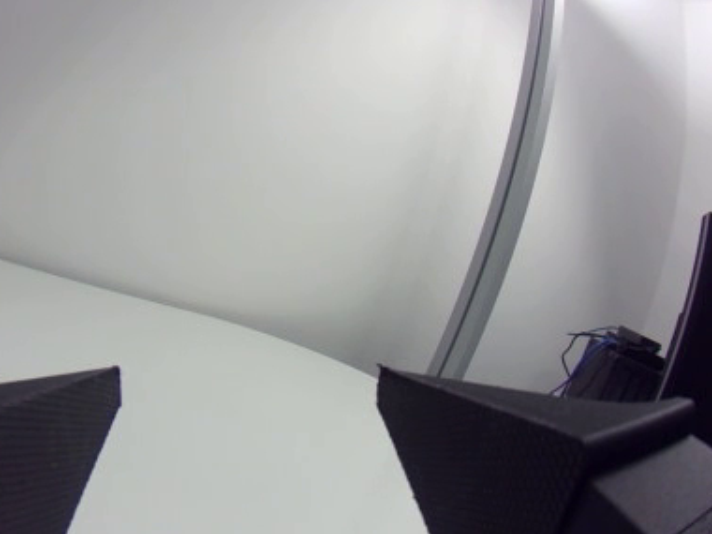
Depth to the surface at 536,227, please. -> ~42.6 inches
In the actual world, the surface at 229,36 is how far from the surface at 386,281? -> ~23.1 inches
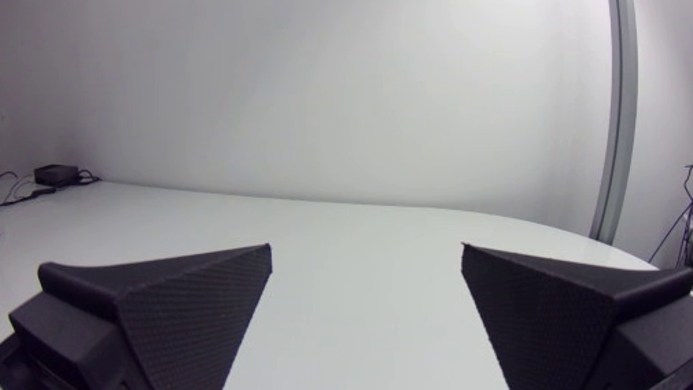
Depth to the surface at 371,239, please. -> ~23.1 inches
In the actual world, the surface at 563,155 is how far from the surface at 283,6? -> ~34.1 inches
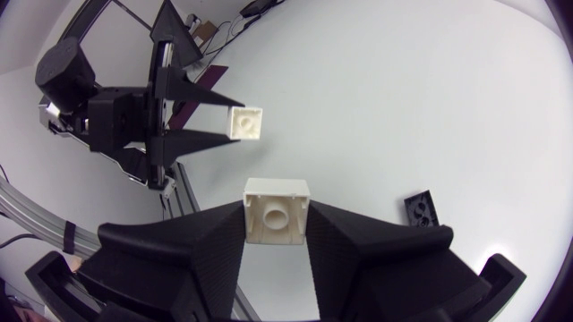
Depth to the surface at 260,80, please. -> ~20.5 inches
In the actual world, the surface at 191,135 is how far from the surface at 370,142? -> ~8.9 inches
